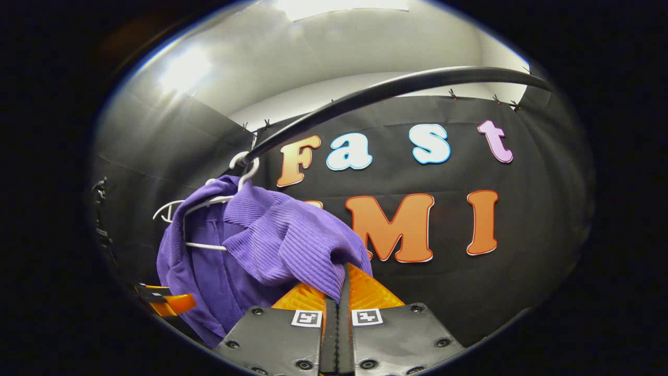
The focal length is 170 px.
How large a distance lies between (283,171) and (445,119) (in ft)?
3.296

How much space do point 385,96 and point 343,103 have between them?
0.042 m

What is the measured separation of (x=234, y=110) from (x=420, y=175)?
2.826 meters

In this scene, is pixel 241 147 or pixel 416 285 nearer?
pixel 416 285

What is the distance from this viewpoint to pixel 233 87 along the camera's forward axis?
5.055 ft

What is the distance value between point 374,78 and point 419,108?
3.718 feet

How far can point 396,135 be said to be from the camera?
77.2 centimetres

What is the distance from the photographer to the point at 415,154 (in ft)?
2.305

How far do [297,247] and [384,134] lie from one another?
834mm

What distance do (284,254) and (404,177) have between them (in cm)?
68.5

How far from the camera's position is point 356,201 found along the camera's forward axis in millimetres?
739

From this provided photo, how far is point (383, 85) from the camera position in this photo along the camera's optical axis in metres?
0.112

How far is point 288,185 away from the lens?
2.994 feet

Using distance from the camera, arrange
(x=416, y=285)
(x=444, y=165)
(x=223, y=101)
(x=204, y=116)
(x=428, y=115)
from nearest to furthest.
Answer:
1. (x=416, y=285)
2. (x=444, y=165)
3. (x=428, y=115)
4. (x=204, y=116)
5. (x=223, y=101)

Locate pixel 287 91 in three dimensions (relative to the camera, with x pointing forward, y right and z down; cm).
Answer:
(185.2, -65.0, -157.6)

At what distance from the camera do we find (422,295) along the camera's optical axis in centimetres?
48.7

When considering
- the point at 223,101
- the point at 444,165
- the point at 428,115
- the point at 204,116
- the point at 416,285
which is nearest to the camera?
the point at 416,285

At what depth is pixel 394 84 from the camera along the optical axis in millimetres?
107

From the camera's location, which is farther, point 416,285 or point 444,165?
point 444,165

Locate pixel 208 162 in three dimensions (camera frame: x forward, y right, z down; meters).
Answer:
(0.860, -0.836, -0.224)

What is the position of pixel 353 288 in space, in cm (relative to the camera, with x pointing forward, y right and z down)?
(9.6, 1.2, 7.4)

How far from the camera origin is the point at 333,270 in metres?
0.104

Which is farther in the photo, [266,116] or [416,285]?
[266,116]
